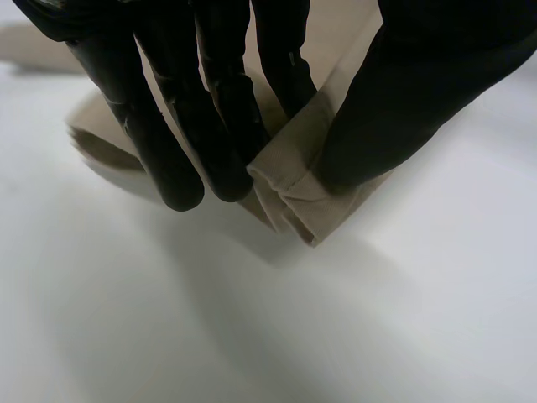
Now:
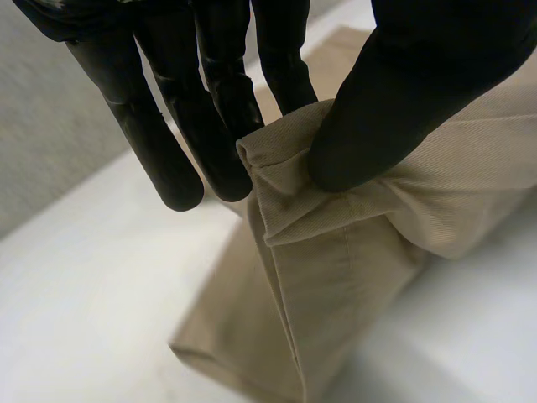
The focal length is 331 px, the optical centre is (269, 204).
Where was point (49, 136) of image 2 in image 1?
out of view
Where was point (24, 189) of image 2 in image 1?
out of view
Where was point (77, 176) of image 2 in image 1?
out of view
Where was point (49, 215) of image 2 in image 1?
out of view
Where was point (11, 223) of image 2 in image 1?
out of view
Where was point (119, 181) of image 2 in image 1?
out of view
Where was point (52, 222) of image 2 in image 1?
out of view
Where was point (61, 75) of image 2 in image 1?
out of view
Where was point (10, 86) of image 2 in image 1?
out of view
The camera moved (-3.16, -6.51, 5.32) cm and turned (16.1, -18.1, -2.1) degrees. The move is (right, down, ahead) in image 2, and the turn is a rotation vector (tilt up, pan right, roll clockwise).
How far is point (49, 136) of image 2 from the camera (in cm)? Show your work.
Same point in image 1: out of view, so can't triangulate
Depth by eye ≈ 63.3 cm
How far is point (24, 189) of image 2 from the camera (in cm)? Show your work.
Same point in image 1: out of view, so can't triangulate
Depth by eye ≈ 64.1 cm
